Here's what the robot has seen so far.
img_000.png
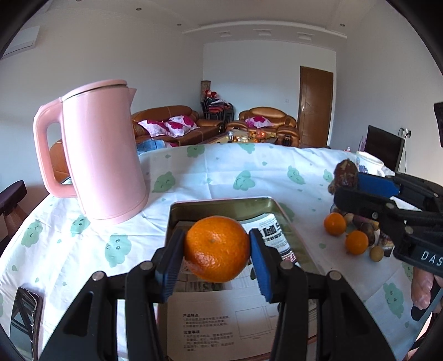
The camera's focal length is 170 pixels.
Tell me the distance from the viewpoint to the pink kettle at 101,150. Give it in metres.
About 0.201 m

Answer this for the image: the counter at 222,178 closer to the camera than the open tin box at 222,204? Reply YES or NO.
NO

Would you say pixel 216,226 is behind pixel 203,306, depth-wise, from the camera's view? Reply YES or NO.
NO

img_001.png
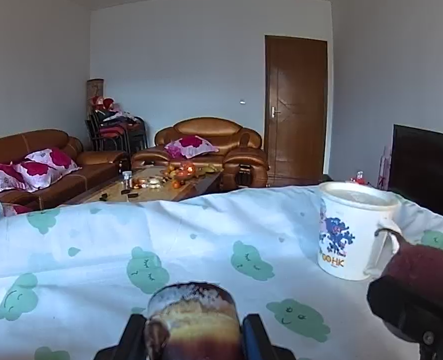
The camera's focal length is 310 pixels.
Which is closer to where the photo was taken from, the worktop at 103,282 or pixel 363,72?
The worktop at 103,282

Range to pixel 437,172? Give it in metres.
About 1.265 m

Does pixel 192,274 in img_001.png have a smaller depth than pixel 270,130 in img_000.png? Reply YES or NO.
YES

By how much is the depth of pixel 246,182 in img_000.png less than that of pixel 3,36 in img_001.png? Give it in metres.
2.055 m

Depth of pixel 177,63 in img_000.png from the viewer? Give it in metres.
About 2.925 m

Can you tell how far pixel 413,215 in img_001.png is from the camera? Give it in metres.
About 0.409 m

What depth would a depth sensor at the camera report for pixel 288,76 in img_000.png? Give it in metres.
About 3.162 m

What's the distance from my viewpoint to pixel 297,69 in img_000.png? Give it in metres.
About 2.974 m

